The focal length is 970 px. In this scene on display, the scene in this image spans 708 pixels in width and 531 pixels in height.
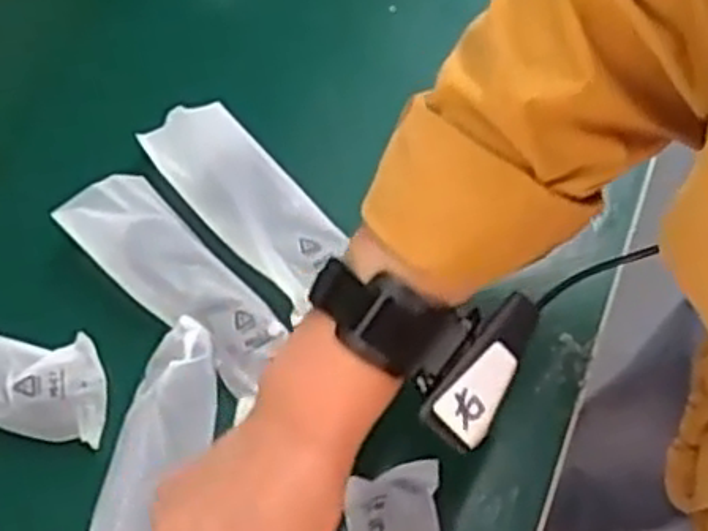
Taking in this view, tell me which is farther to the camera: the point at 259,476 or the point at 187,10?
the point at 187,10

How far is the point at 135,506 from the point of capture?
48.7cm

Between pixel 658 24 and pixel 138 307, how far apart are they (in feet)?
1.067

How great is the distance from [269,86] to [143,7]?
0.110m

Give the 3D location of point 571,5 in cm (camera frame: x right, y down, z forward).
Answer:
(7.8, -9.3, 34.7)

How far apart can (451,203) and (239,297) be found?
0.621 ft

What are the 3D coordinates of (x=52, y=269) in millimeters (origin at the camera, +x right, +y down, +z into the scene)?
(-172, 2, 564)

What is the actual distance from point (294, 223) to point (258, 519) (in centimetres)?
20.2

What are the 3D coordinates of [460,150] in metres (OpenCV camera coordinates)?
(0.042, -0.045, 0.382)

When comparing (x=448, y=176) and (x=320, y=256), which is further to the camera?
(x=320, y=256)

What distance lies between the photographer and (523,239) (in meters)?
0.401

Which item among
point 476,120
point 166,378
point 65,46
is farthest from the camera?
point 65,46

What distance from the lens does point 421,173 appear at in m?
0.390

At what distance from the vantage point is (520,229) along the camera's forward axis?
0.395 meters

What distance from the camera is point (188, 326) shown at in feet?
1.724

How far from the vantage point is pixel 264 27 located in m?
0.732

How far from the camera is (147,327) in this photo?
539mm

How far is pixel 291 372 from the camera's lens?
414 mm

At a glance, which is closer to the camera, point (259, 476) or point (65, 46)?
point (259, 476)

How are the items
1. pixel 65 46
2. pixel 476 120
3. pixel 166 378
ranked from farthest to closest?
1. pixel 65 46
2. pixel 166 378
3. pixel 476 120

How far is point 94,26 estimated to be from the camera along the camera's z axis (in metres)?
0.706

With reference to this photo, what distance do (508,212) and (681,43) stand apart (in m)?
0.093

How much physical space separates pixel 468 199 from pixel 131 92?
41.8cm
